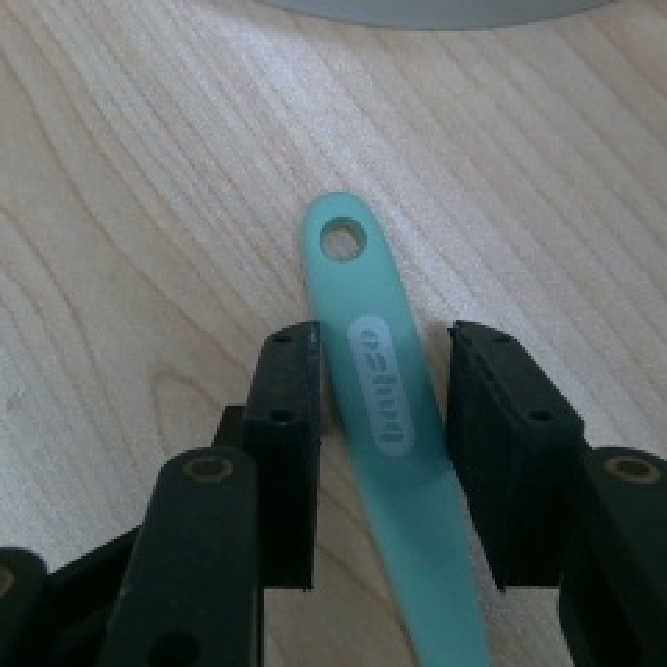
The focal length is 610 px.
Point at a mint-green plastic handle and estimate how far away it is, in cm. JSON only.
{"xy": [390, 423], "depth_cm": 9.2}
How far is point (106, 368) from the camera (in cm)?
11.1
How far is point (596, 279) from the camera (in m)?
0.112
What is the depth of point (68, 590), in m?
0.062
